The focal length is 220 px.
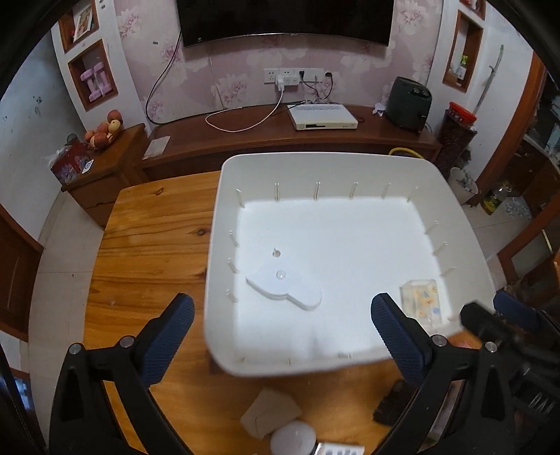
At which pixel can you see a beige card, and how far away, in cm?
[271, 411], 15.6 cm

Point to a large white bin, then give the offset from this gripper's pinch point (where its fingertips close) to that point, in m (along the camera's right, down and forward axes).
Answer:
(224, 216), offset (-0.062, -0.054, 0.101)

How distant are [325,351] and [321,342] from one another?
0.012m

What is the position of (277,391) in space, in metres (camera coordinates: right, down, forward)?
(-0.003, 0.154, 0.171)

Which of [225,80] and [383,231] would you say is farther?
[225,80]

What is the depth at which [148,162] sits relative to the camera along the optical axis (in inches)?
34.22

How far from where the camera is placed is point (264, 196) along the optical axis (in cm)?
31.0

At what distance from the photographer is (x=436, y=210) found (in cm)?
25.8

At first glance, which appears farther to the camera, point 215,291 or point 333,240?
point 333,240

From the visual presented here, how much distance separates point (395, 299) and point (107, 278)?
415mm

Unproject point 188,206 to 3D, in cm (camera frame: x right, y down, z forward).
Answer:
(-14.7, -4.5, 31.9)

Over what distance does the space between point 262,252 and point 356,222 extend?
0.142 metres

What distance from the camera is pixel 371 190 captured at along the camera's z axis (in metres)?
0.309

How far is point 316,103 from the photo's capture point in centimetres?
106.4

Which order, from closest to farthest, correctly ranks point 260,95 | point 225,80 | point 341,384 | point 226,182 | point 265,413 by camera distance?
point 265,413 → point 341,384 → point 226,182 → point 225,80 → point 260,95

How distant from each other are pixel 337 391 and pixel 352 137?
996 mm

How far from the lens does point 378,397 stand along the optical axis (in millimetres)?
174

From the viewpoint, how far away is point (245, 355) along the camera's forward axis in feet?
0.674

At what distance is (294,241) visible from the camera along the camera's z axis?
0.927ft
